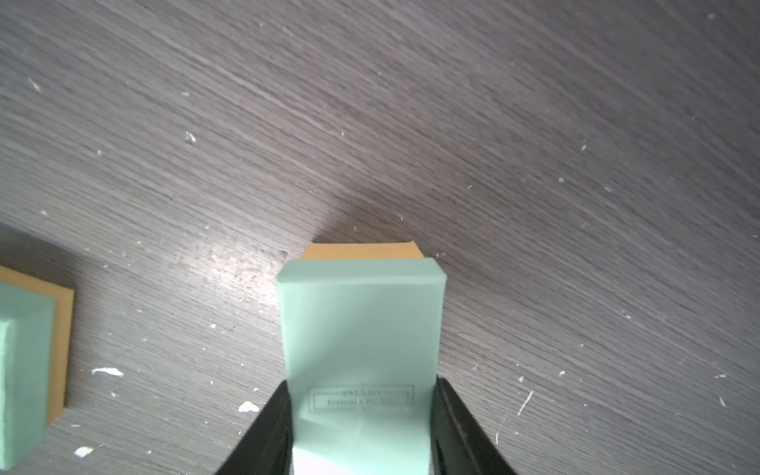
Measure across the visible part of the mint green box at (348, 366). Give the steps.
Real span ≈ 4.5 cm
Edges: (285, 366), (436, 366)
Apparent span = 436 - 285 = 151 px
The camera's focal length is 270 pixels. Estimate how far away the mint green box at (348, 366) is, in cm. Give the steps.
Distance from the camera = focal length × real span / apparent span = 270 × 4.5 / 151 = 8.0 cm
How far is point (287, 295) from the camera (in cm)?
7.5
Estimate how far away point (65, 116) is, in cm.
11.0
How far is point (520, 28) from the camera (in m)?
0.101
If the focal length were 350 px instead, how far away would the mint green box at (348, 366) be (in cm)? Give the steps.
Distance from the camera = focal length × real span / apparent span = 350 × 4.5 / 151 = 10.4 cm
